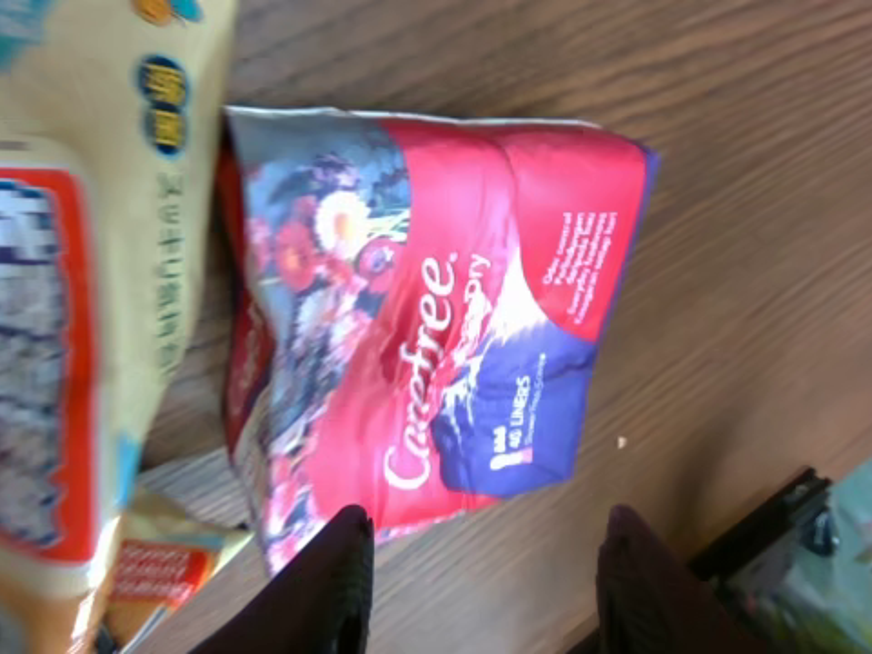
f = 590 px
(1) I'm aiming for the packet at pixel (433, 233): left or right from here?
Solution: Left.
(2) How far to the side of the end effector does the yellow printed foil bag at pixel (59, 91) lie?
Solution: Left by 79 millimeters.
(3) how far ahead of the gripper tips is the yellow printed foil bag at pixel (59, 91) along its axis
Solution: 49 millimeters.
(4) Using the camera on my hand, how far up or down is the yellow printed foil bag at pixel (59, 91) from where I point?
Solution: Up by 64 millimeters.
(5) What's the depth of the packet at pixel (433, 233) in this frame?
Solution: 147 millimeters.
